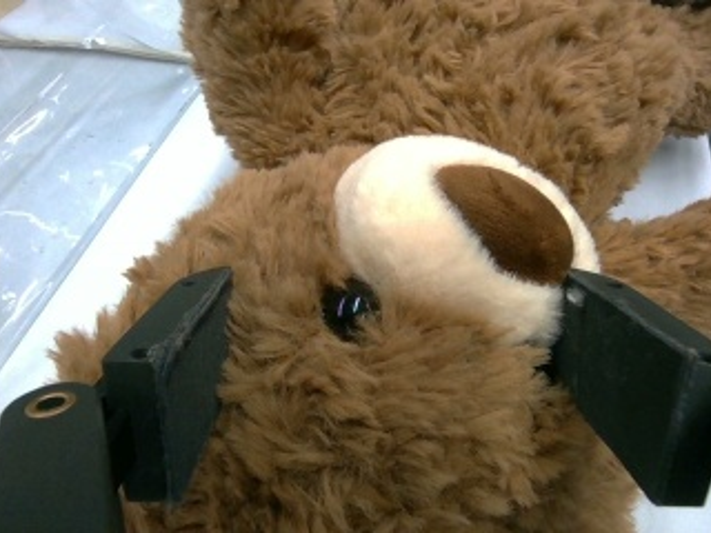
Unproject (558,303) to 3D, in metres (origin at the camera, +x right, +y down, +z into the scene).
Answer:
(0.041, 0.007, 0.097)

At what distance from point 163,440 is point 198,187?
8.42 inches

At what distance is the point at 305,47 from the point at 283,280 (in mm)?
110

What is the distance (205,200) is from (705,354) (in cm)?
23.4

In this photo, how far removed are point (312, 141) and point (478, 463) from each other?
0.128 m

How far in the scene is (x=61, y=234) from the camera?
0.249 meters

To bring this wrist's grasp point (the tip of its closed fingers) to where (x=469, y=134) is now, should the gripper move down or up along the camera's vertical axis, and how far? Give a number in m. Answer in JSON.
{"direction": "up", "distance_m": 0.052}

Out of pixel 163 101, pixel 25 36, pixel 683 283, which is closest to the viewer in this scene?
pixel 683 283

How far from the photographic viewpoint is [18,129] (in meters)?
0.298

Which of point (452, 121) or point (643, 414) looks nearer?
point (643, 414)

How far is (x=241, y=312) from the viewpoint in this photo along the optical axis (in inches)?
3.70

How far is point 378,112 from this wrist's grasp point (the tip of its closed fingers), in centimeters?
8.6

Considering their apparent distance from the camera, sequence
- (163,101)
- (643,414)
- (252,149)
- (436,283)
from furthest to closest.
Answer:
(163,101), (252,149), (436,283), (643,414)

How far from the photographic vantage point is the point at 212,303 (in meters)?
0.085

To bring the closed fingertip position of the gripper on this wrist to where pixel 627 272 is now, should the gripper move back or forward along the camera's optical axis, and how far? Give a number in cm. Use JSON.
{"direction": "forward", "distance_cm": 3.0}

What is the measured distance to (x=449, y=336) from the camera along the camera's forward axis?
3.63 inches

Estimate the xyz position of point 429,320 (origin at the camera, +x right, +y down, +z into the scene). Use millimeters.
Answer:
(14, 11, 94)

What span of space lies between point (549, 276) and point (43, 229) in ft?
0.840

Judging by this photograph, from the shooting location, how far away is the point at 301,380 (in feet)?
0.296

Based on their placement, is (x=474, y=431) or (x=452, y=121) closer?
(x=474, y=431)

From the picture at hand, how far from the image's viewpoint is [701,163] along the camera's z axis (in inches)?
9.88

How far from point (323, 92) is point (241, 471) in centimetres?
13.5

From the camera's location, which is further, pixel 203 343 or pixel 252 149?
pixel 252 149

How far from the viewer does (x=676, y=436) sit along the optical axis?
0.223ft

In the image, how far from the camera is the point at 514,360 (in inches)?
3.66

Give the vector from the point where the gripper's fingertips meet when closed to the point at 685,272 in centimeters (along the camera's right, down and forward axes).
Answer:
(8.7, -0.6, 2.7)

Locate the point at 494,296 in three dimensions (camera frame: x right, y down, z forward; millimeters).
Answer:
(27, 6, 94)
